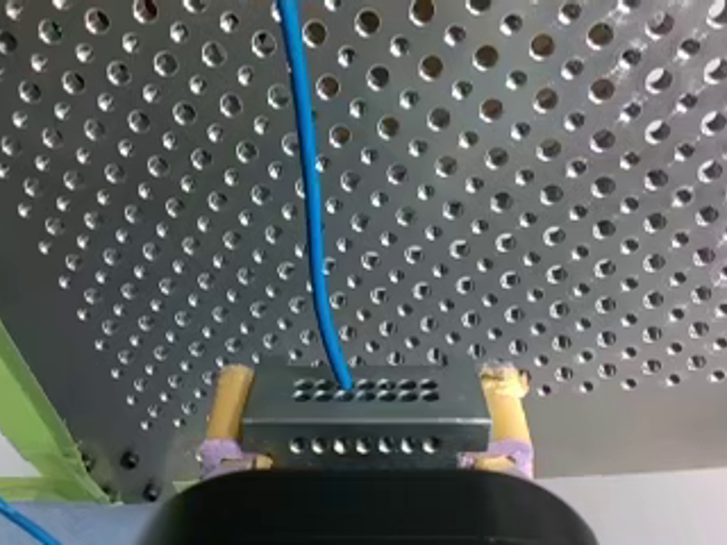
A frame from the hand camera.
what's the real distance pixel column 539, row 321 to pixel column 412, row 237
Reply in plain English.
roughly 74 millimeters
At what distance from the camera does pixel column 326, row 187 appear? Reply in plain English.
289 millimeters or so.
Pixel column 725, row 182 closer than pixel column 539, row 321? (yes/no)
Yes.
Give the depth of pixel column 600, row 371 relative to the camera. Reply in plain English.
Somewhere near 334 millimeters.
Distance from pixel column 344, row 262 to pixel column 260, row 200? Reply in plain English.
About 46 millimeters.
